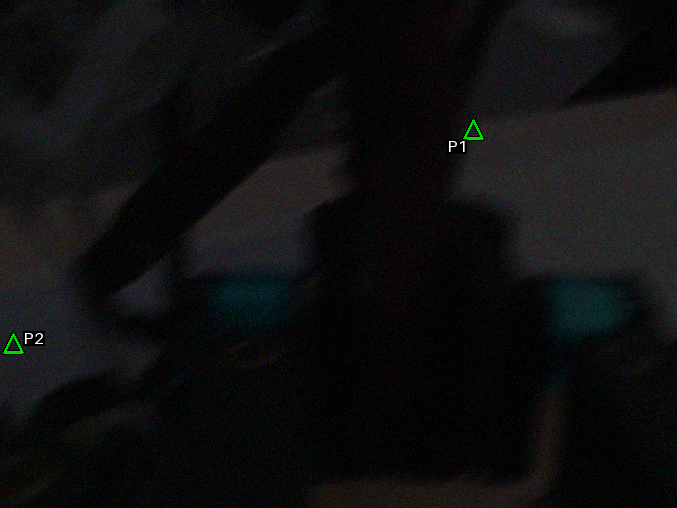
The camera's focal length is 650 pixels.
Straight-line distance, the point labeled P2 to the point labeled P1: 31.5 cm.
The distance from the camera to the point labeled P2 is 25.6 cm.
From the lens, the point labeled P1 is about 44.3 cm away.
